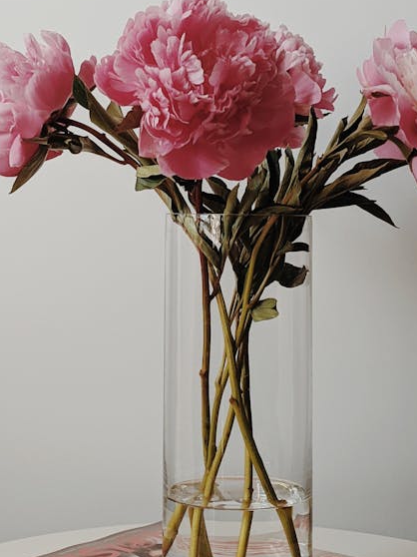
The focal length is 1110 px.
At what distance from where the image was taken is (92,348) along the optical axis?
4.20 ft

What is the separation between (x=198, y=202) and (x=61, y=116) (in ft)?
0.42

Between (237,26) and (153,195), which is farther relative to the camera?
(153,195)

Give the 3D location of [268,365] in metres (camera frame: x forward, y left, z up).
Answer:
(0.89, -0.05, -0.07)

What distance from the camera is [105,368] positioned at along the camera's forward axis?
4.20 feet

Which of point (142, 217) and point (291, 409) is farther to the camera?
point (142, 217)

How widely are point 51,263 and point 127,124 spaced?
0.47 metres

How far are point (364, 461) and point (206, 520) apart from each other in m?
0.37

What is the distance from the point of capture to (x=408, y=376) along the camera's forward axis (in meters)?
1.18

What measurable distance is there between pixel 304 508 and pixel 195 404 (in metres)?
0.12

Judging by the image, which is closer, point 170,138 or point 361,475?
point 170,138

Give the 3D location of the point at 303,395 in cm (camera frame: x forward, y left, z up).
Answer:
(90, -8, -9)

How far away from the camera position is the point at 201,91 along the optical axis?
2.48 feet

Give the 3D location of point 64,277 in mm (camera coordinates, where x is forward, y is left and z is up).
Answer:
(1283, 167, 2)

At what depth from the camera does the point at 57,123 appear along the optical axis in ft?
2.84

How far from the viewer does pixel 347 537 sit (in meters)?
1.11

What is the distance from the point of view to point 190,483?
2.94ft

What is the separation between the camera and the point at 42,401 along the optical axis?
1305mm

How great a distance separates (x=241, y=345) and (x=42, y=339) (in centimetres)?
47

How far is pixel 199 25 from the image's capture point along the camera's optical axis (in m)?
0.77

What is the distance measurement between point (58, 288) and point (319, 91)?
0.52 meters
